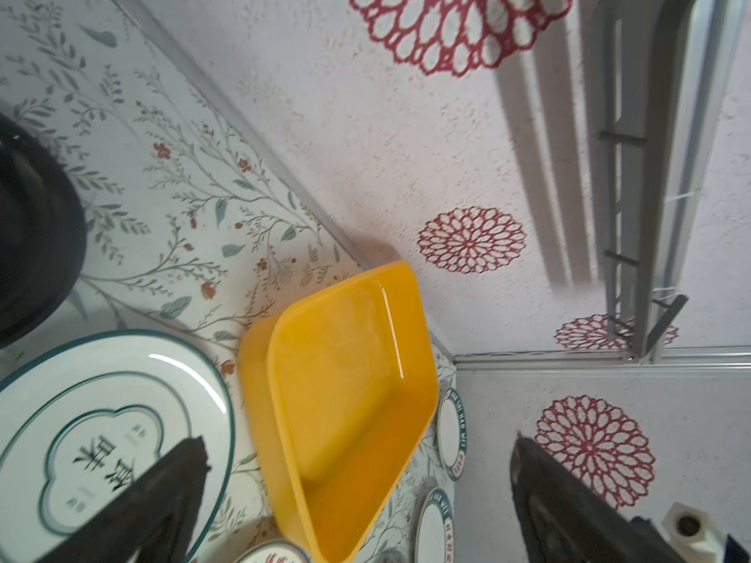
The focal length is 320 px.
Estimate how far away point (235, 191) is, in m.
0.364
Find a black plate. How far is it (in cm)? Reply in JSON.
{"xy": [2, 219], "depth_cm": 20.2}
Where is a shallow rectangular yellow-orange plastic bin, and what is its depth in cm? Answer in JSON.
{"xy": [337, 368], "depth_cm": 44.8}
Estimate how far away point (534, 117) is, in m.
0.354
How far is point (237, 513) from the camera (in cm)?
30.9
